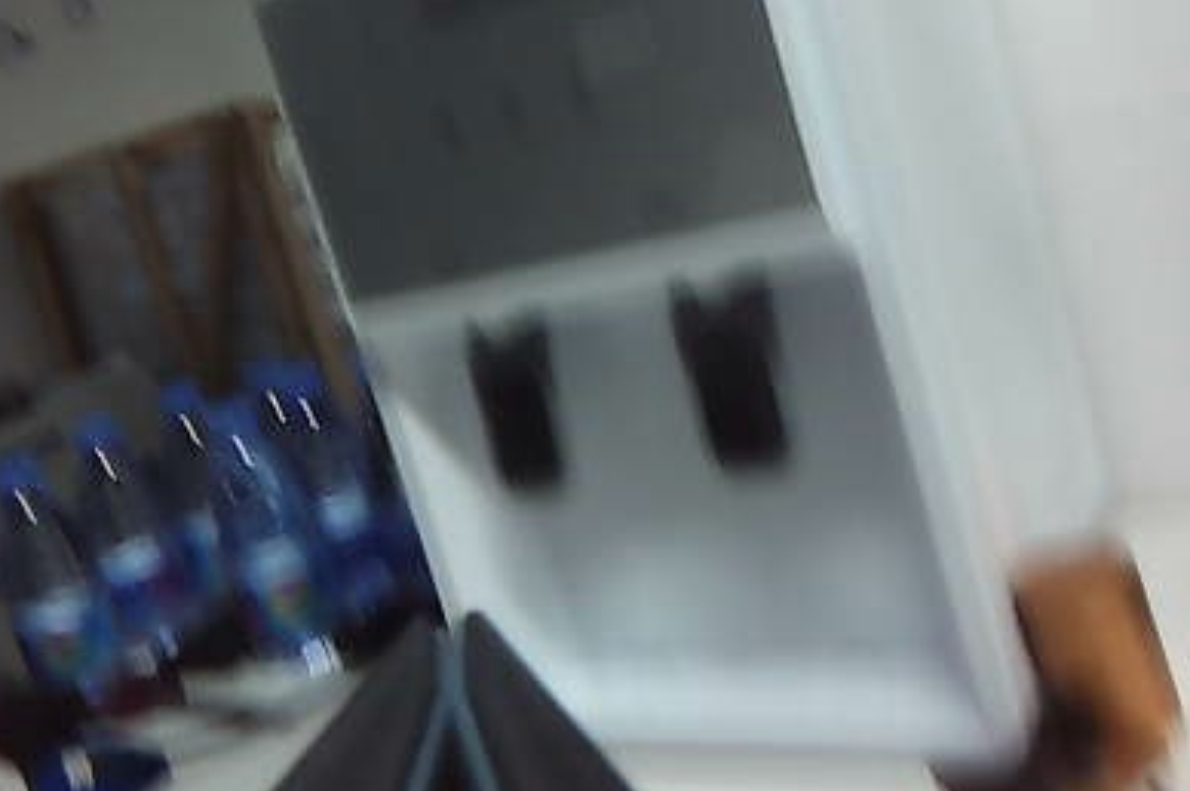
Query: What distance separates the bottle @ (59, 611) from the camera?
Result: about 92.3 centimeters
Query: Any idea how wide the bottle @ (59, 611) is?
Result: about 5.6 centimeters
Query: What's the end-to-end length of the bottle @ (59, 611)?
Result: about 17.1 centimeters
